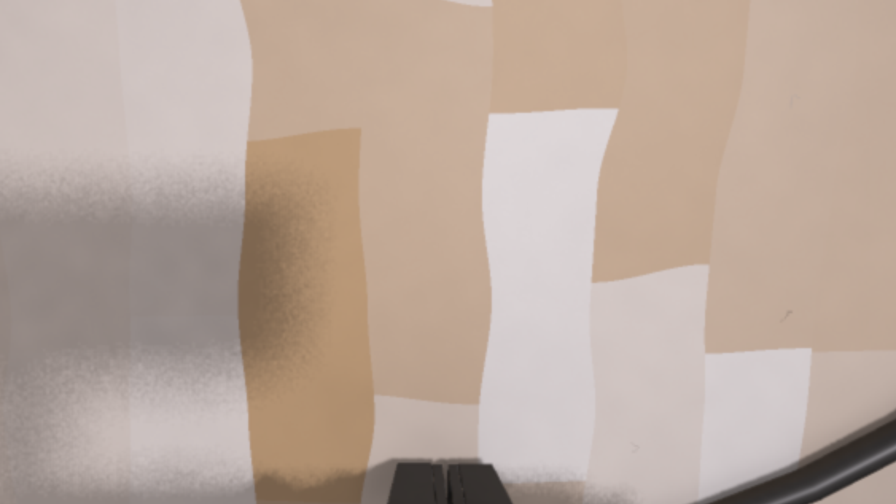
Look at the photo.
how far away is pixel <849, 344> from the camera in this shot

0.118 m

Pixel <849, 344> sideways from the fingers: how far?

Right: 0.083 m

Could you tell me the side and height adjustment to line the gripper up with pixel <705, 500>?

Right: 0.056 m, down: 0.006 m

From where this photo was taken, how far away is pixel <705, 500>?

0.122 m

